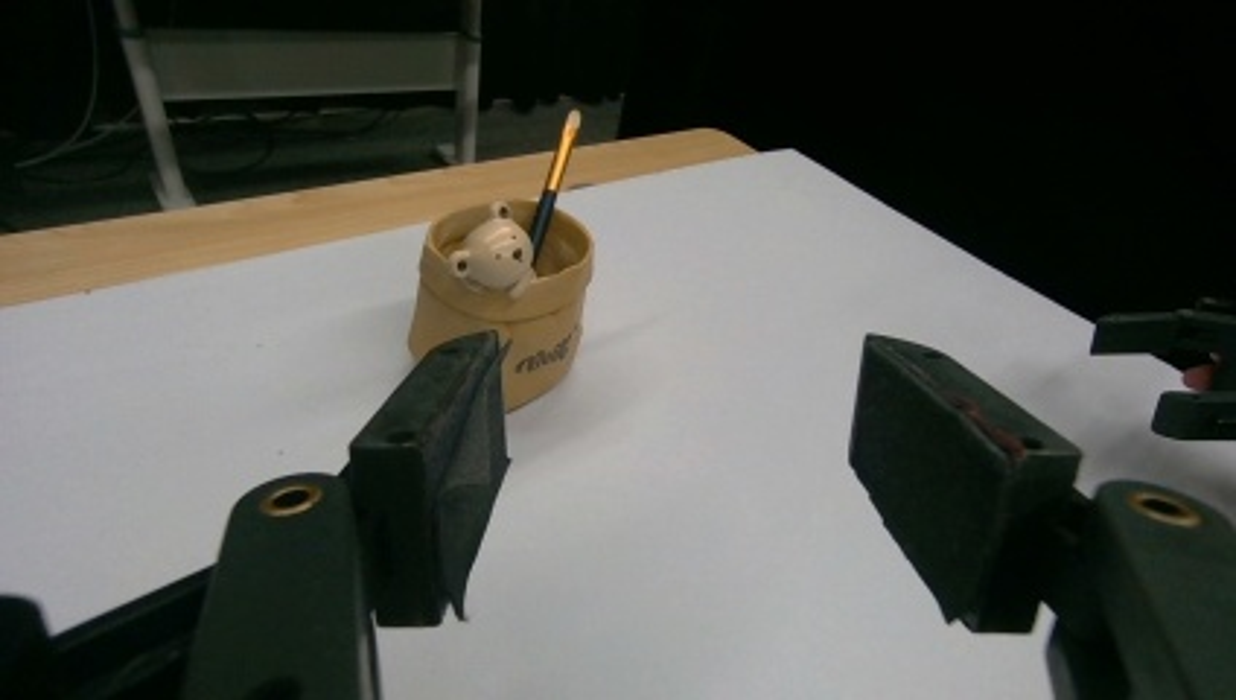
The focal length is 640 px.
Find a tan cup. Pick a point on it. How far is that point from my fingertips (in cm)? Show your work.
Where the fingertips would meet: pixel (672, 392), depth ≈ 11.4 cm
Tan cup: pixel (534, 319), depth ≈ 27.8 cm
Forward = object depth − fingertip depth = 27.8 − 11.4 = 16.4 cm
Right of the fingertips ≈ -4.6 cm
Down from the fingertips ≈ -2.1 cm
Distance = √(forward² + right² + down²) = √(16.4² + (-4.6)² + (-2.1)²) = 17.2 cm
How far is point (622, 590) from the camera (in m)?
0.254
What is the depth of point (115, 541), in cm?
22.8
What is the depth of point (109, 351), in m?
0.292
